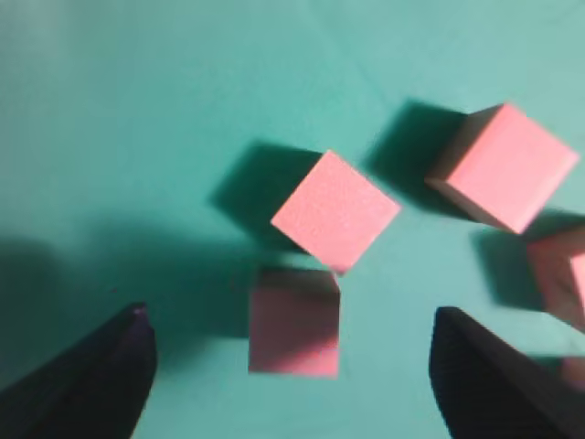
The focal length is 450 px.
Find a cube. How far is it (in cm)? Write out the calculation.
Location: (503, 166)
Opposite edges: (457, 134), (545, 201)
Apparent span = √((545 − 457)² + (201 − 134)²) = 111 px
Actual span ≈ 3.7 cm
Depth = focal length × actual span ÷ apparent span = 450 × 3.7 ÷ 111 = 15.0 cm
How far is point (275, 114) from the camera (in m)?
0.175
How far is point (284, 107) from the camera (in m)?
0.175
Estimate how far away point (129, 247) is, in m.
0.180
